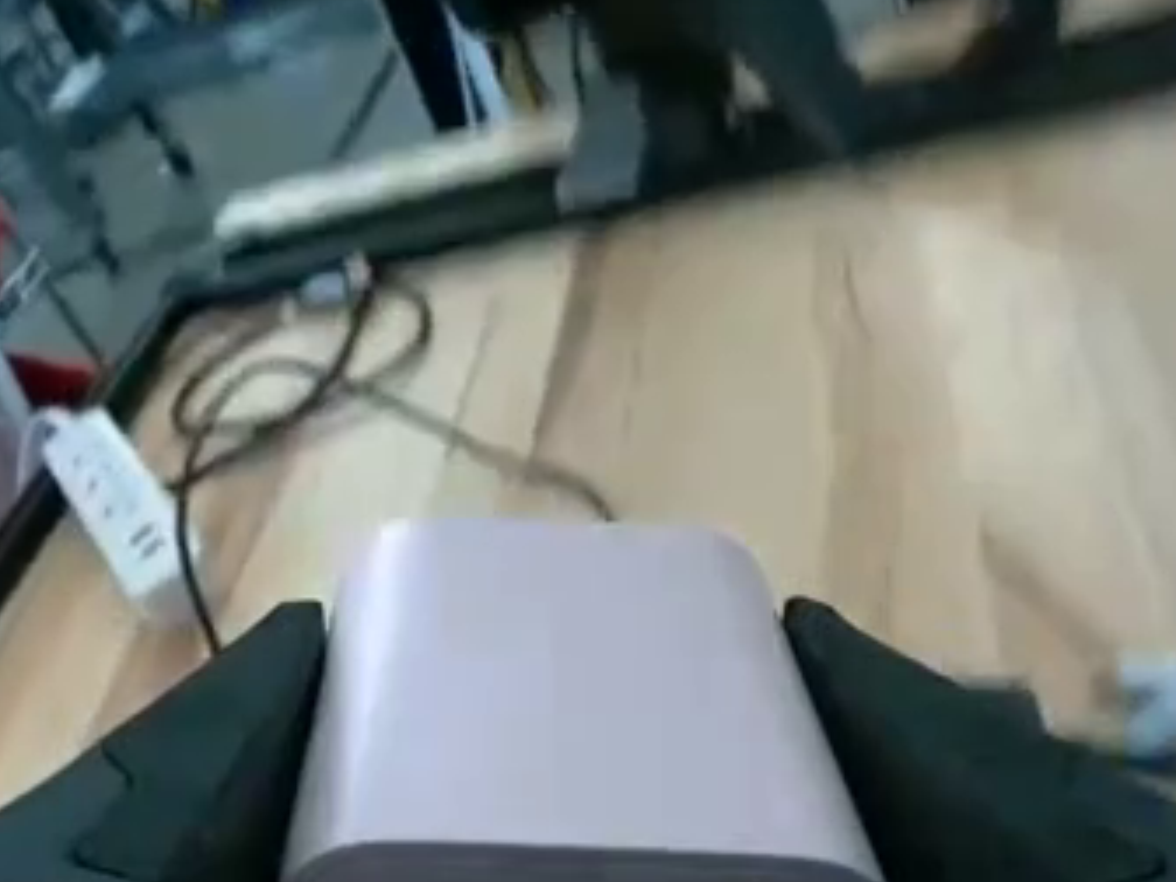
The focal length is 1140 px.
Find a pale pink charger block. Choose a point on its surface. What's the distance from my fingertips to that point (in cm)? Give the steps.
Where the fingertips would meet: pixel (552, 657), depth ≈ 11.0 cm
Pale pink charger block: pixel (568, 761), depth ≈ 8.5 cm
Forward = object depth - fingertip depth = 8.5 - 11.0 = -2.5 cm
Right of the fingertips ≈ -0.1 cm
Down from the fingertips ≈ 0.4 cm
Total distance = sqrt(forward^2 + right^2 + down^2) = sqrt((-2.5)^2 + (-0.1)^2 + 0.4^2) = 2.5 cm
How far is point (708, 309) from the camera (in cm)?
57.1
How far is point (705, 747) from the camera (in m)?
0.087
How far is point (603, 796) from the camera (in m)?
0.082
